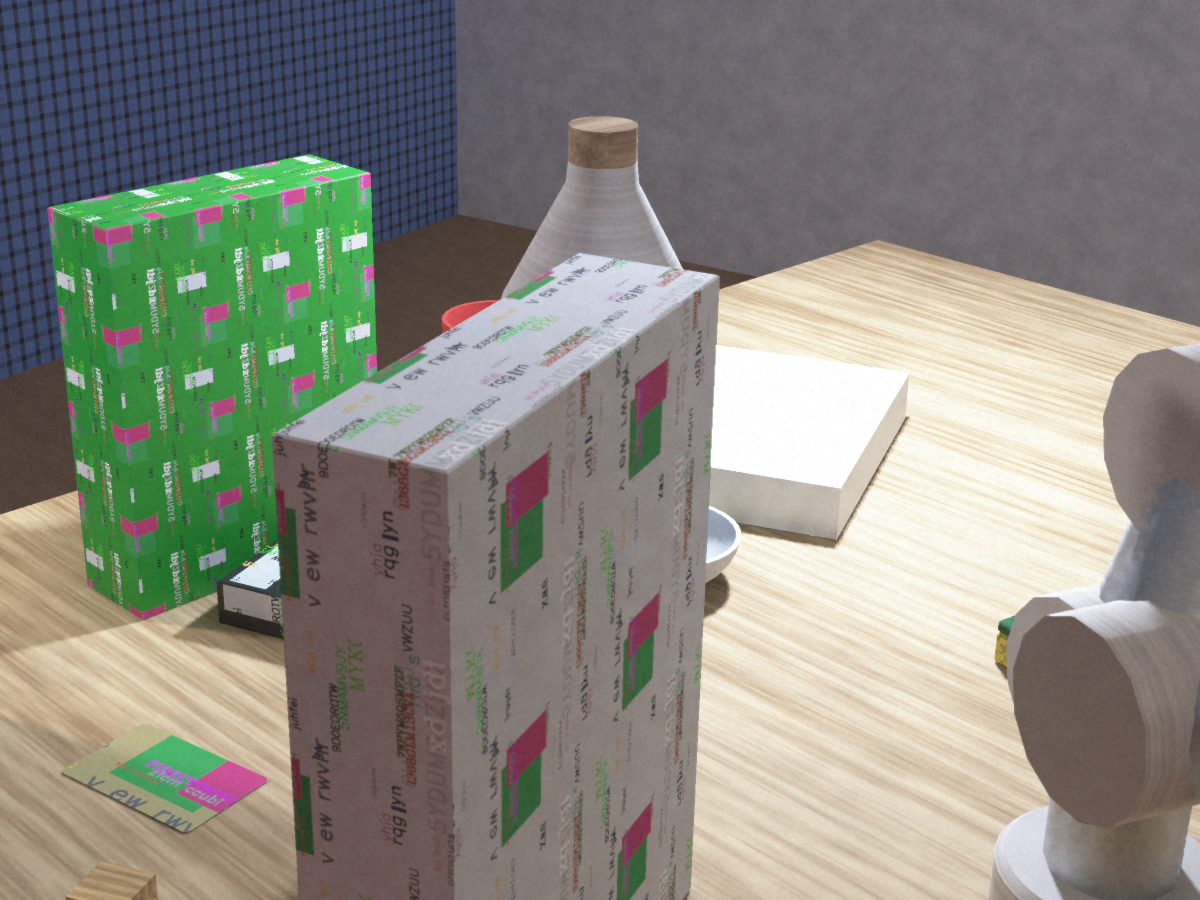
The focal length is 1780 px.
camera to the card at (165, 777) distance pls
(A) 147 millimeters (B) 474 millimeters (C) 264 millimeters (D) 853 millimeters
D
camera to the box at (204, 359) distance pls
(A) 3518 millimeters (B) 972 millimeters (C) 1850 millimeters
B
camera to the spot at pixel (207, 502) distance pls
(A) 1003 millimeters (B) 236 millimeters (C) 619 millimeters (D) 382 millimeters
A
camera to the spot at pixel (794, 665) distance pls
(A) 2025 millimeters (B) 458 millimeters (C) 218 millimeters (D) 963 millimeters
D
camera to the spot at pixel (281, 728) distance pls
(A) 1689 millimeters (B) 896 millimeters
B
